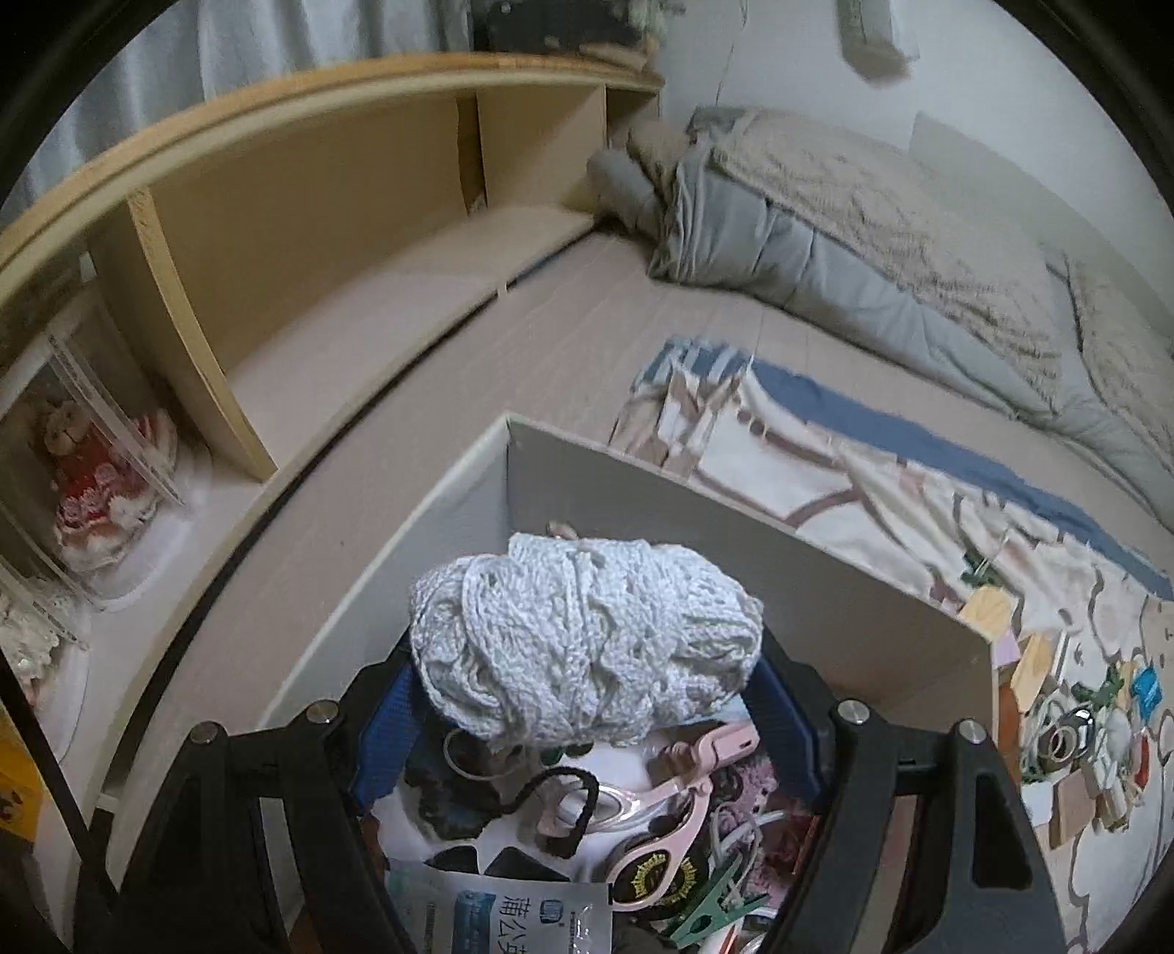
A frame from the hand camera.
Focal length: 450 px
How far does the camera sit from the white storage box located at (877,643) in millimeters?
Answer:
181 millimeters
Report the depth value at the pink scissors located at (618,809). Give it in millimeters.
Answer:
164 millimeters
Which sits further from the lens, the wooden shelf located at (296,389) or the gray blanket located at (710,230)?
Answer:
the gray blanket
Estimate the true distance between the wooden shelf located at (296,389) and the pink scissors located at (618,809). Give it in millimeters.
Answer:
431 millimeters
